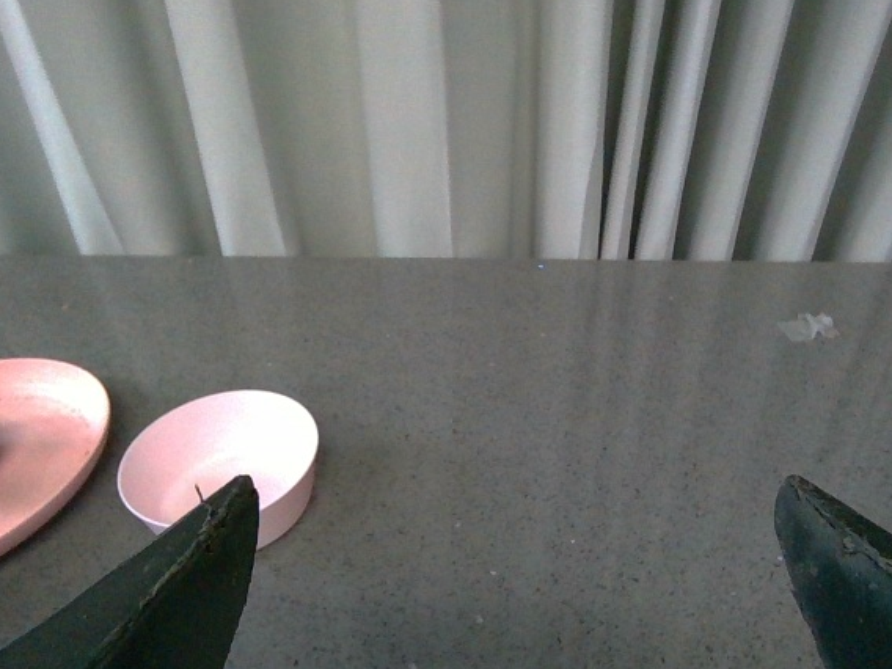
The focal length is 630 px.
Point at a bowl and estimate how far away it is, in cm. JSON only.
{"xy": [256, 432], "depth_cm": 43.8}
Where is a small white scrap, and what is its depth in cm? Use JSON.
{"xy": [804, 329], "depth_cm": 59.4}
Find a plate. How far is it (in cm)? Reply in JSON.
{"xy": [44, 407], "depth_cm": 49.1}
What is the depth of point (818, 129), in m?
0.615
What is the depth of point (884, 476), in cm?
42.6
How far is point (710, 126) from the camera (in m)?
0.629
